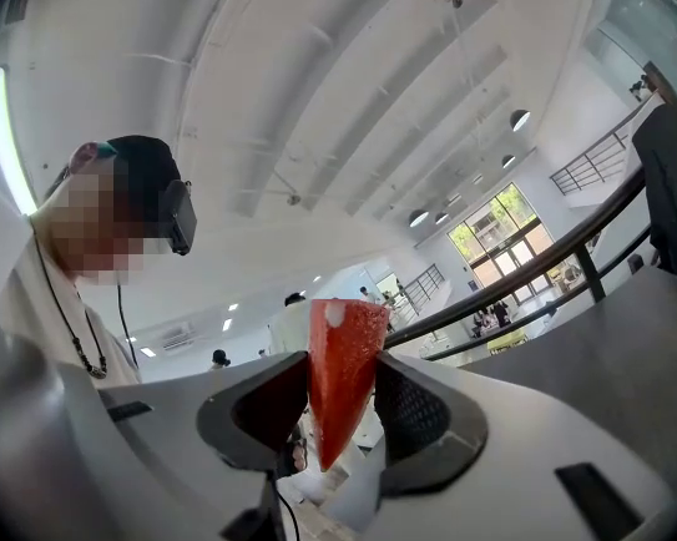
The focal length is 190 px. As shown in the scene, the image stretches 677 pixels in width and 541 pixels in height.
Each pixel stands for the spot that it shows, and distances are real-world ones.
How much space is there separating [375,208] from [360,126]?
199.3cm

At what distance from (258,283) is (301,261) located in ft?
2.246

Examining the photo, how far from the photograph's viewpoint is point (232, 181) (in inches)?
65.61

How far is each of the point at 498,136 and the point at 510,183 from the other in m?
1.421

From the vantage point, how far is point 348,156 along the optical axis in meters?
2.202

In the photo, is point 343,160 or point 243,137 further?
point 343,160

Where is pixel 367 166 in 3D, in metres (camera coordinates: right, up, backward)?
(0.432, 1.599, -2.664)

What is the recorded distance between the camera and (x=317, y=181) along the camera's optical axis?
8.102ft

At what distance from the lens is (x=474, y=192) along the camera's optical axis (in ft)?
12.009

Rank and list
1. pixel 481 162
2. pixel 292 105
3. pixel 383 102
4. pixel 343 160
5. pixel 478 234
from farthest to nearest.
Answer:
pixel 478 234 > pixel 481 162 > pixel 343 160 > pixel 383 102 > pixel 292 105

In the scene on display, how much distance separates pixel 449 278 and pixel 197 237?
5.578 m

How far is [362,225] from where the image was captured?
3.816 meters

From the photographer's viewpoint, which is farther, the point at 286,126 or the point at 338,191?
the point at 338,191

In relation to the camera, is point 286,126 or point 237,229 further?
point 237,229

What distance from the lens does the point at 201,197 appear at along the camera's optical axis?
1.578 metres

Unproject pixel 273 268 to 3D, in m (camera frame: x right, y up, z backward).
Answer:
(-0.805, 0.021, -2.298)

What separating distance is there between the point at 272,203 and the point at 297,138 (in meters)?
0.894

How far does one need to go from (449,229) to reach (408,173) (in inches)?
99.68

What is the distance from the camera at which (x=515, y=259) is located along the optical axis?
12.473 ft

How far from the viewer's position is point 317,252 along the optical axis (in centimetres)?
281.5

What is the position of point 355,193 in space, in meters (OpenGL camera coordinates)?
(0.303, 1.356, -3.192)

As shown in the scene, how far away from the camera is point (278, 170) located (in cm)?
190.1

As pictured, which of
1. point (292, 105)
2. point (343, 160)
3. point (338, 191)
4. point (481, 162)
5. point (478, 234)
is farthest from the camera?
point (478, 234)
